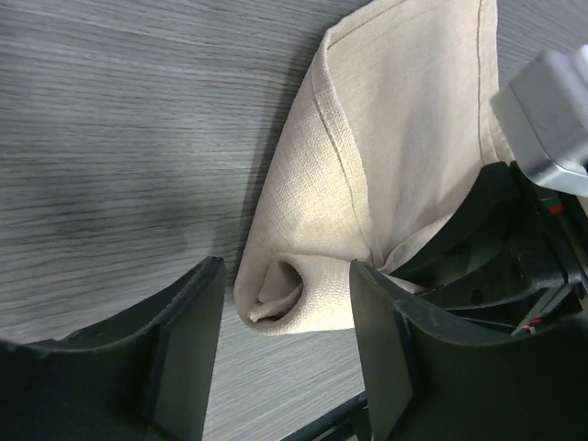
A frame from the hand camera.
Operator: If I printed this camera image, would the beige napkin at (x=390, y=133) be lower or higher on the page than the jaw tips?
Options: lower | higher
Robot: higher
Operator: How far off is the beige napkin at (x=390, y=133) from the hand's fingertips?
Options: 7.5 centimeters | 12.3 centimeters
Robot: 12.3 centimeters
